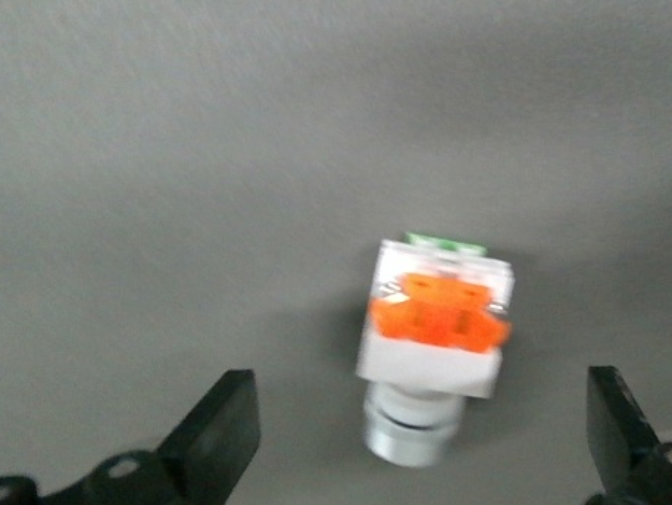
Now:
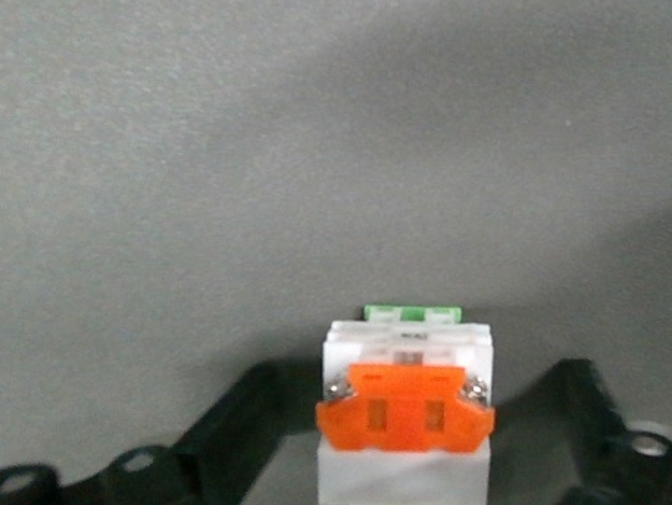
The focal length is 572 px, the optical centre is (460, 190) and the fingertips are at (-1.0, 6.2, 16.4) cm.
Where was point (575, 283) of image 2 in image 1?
[576, 242]
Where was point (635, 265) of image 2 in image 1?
[625, 236]
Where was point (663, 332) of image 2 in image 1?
[637, 291]
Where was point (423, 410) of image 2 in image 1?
[455, 315]
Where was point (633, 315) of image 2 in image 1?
[615, 274]
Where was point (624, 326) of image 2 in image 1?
[607, 281]
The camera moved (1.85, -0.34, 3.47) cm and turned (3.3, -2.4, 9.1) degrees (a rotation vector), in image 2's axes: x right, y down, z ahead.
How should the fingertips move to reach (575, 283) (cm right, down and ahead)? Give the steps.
Same point in image 1: (576, 242)
Lens distortion: small
With the camera's turn undone = (576, 242) rotated by (-3.3, 2.4, -9.1) degrees = (611, 255)
Parallax in x = 611 − 575 = 36 px
Pixels from centre = 611 − 460 = 151 px
Depth = (focal length × move right − pixels from centre × move ahead) / parallax = (572 × 1.85 − 151 × 3.47) / 36 = (1058.2 − 523.97) / 36 = 534.23 / 36 = 14.8 cm
Right of the camera = (x − centre x) × depth / focal length = (575 − 460) × 14.8 / 572 = 3.0 cm
Down from the camera = (y − centre y) × depth / focal length = (283 − 190) × 14.8 / 572 = 2.4 cm
Offset = (right, down, depth) − fingertips = (3.0, 2.4, 14.8) − (-1.0, 6.2, 16.4) = (4.0, -3.8, -1.6) cm
Would closing now pinch that exact spot? no
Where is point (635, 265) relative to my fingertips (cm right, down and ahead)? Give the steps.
Same point in image 1: (625, 236)
Lens distortion: small
With the camera's turn undone = (625, 236) rotated by (-3.3, 2.4, -9.1) degrees = (660, 241)
Parallax in x = 660 − 635 = 25 px
Pixels from centre = 660 − 460 = 200 px
Depth = (focal length × move right − pixels from centre × move ahead) / parallax = (572 × 1.85 − 200 × 3.47) / 25 = (1058.2 − 694) / 25 = 364.2 / 25 = 14.6 cm
Right of the camera = (x − centre x) × depth / focal length = (635 − 460) × 14.6 / 572 = 4.5 cm
Down from the camera = (y − centre y) × depth / focal length = (265 − 190) × 14.6 / 572 = 1.9 cm
Offset = (right, down, depth) − fingertips = (4.5, 1.9, 14.6) − (-1.0, 6.2, 16.4) = (5.5, -4.3, -1.8) cm
Would closing now pinch that exact spot? no
